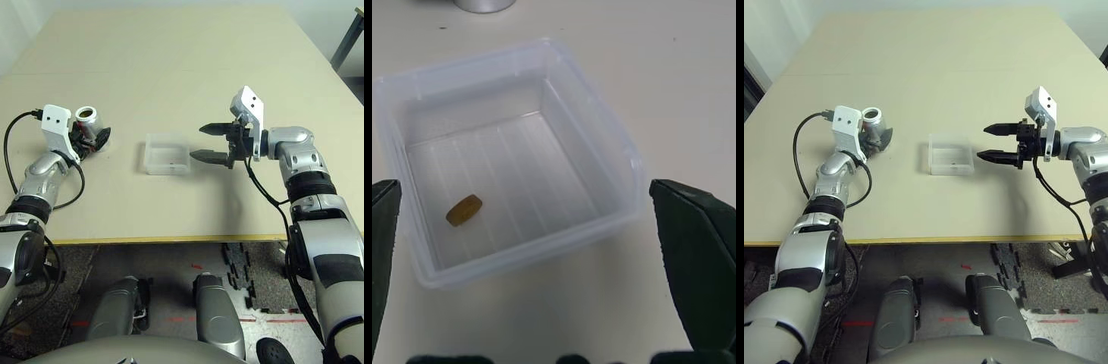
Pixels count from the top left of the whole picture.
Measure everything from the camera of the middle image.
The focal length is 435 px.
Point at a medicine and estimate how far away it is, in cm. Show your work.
Pixel: (465, 211)
Endpoints: (449, 222), (479, 198)
Size in pixels = sqrt((479 - 449)^2 + (222 - 198)^2) = 38 px
Physical size ≈ 2.0 cm
Depth = focal length * physical size / size in pixels = 435 * 2.0 / 38 = 22.9 cm
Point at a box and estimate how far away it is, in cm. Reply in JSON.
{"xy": [508, 154], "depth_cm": 24.6}
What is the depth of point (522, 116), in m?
0.263
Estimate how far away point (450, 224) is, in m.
0.218
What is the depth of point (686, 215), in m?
0.102
